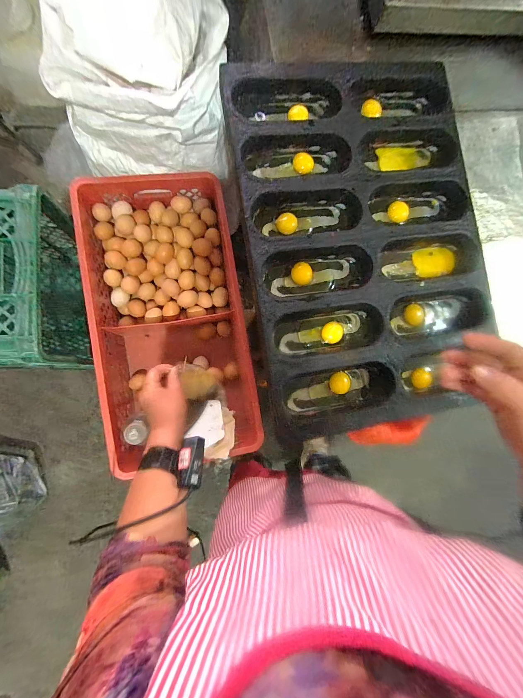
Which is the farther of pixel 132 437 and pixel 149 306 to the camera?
pixel 149 306

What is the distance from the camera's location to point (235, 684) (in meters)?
0.16

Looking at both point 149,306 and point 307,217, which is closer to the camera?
point 307,217

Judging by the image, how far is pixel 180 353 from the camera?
2.629ft

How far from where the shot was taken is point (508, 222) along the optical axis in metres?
0.55

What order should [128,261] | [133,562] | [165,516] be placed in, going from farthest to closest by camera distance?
[128,261] → [165,516] → [133,562]

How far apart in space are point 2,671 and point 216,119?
193.7 cm

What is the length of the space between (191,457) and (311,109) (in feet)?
2.02

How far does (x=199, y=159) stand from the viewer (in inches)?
24.79

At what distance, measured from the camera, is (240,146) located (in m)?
0.43

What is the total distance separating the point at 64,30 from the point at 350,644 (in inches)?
33.90

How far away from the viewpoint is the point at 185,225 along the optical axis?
2.400ft

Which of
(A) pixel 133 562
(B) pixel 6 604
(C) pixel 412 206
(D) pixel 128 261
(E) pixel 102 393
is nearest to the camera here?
(A) pixel 133 562

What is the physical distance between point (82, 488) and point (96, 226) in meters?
0.99

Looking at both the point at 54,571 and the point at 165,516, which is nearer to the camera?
the point at 165,516

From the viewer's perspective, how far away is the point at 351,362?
453mm

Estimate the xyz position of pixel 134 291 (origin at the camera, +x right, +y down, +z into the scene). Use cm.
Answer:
(-32.5, -14.8, 72.0)

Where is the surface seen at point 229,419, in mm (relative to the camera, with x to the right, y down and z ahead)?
(-75, 165, 661)

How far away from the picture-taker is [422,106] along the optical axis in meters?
0.51

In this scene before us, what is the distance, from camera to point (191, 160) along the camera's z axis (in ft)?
2.06

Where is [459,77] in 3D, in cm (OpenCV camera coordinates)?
(45.1, -61.6, 64.0)

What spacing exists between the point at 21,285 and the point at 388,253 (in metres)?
0.64

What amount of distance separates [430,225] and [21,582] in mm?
1653
